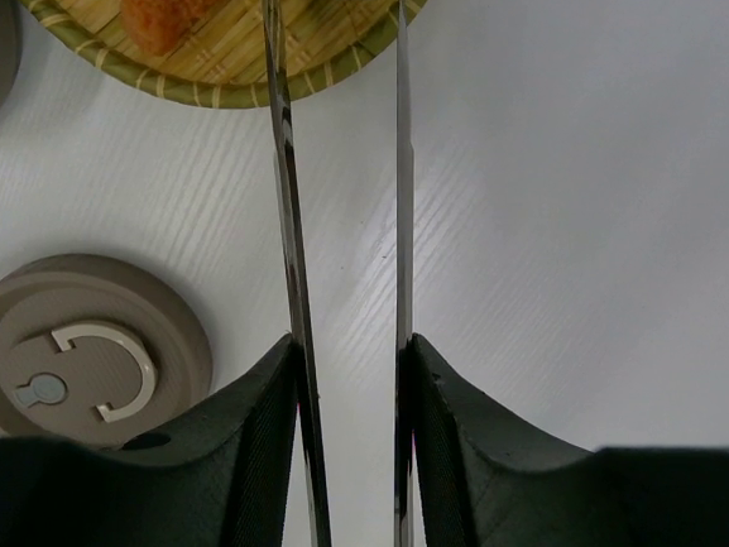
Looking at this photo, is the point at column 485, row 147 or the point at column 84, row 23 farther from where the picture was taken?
The point at column 485, row 147
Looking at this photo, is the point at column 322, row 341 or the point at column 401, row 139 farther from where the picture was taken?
The point at column 322, row 341
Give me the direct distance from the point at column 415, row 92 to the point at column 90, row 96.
137 mm
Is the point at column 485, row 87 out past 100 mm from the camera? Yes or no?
Yes
